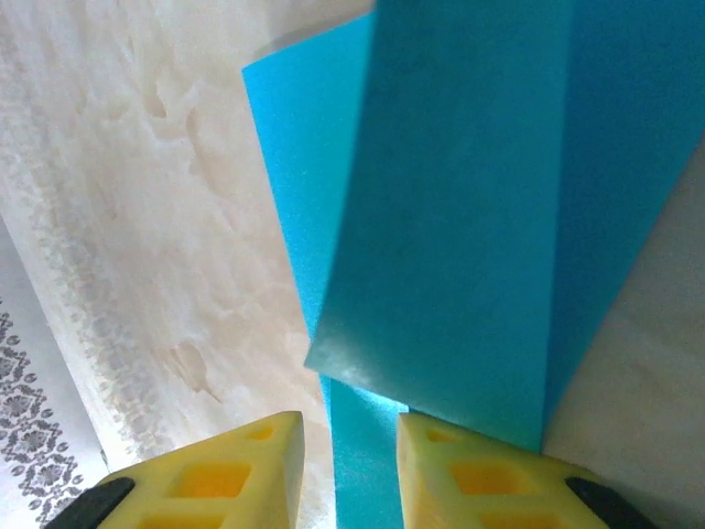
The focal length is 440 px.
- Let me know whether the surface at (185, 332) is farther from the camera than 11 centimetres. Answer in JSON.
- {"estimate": true}
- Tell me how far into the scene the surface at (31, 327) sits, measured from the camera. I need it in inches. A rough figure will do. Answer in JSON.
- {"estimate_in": 24}
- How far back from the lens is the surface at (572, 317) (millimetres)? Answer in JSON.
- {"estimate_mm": 58}
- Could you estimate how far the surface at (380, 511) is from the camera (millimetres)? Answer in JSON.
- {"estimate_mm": 109}
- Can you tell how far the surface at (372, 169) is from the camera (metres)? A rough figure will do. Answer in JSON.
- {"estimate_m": 0.07}
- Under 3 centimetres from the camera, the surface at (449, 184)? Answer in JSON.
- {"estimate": false}
